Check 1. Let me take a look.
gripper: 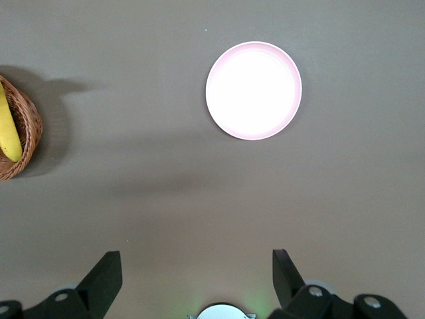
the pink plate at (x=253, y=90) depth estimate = 540 mm
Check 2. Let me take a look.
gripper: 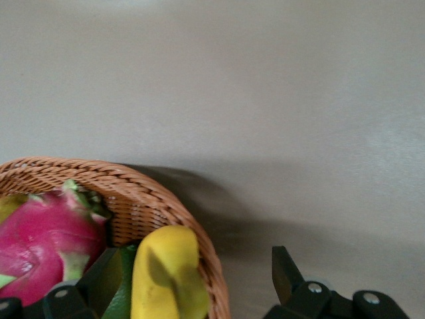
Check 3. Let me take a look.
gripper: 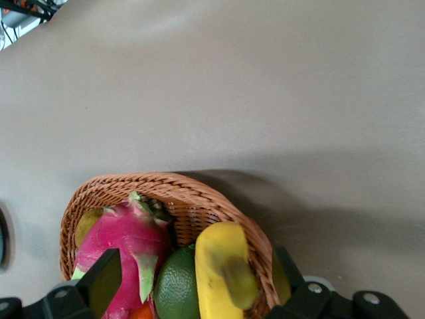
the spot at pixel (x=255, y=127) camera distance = 269 mm
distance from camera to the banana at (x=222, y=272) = 144 mm
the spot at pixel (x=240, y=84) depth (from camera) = 276 mm
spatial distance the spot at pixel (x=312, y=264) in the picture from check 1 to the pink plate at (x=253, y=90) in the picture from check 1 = 459 mm
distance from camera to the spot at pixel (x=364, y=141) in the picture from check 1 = 567 mm
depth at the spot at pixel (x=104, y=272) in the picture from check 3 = 127 mm
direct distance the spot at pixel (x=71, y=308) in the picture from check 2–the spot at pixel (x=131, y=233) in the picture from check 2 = 191 mm
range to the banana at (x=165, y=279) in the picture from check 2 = 156 mm
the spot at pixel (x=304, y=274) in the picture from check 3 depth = 250 mm
